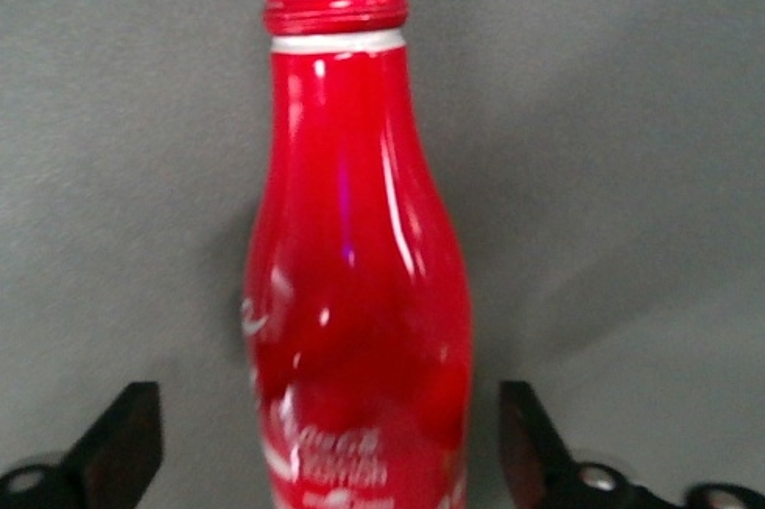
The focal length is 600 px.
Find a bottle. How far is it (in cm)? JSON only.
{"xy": [354, 282], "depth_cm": 12.6}
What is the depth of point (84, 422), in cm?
16.9
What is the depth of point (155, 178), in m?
0.148
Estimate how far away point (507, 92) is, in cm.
14.4
